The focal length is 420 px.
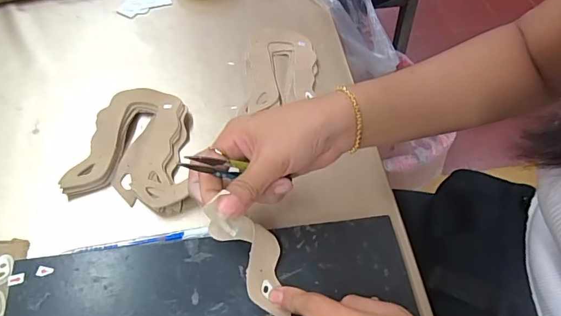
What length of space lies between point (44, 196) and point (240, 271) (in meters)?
0.195

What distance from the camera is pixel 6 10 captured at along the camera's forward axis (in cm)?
48.9

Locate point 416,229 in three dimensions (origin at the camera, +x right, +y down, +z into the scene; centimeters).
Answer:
(15.0, 7.8, 46.7)

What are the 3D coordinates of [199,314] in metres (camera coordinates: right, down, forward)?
(-0.060, 0.115, 0.311)

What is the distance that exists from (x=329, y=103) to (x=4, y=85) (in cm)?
35.5

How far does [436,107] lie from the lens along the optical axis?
343mm

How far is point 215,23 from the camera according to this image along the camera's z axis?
0.499 metres

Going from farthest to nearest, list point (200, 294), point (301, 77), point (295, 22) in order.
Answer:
1. point (295, 22)
2. point (301, 77)
3. point (200, 294)

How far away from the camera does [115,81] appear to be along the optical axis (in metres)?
0.444

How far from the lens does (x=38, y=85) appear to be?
437 millimetres

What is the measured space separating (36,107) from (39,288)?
0.647 ft

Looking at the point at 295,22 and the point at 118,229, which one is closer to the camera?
the point at 118,229

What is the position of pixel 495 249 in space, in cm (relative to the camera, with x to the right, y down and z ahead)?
(19.1, 8.1, 38.0)

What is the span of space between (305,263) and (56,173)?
244mm

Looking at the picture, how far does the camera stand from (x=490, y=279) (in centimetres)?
36.5

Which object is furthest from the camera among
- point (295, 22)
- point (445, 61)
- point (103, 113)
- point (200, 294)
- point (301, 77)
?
point (295, 22)

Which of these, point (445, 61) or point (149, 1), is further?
point (149, 1)

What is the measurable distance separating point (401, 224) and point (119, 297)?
0.246 meters

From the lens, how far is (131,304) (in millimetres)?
312

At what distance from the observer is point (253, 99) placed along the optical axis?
1.440 ft

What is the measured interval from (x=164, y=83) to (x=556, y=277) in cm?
38.8

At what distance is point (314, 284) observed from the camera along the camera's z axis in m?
0.329

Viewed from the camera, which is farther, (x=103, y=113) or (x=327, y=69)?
(x=327, y=69)
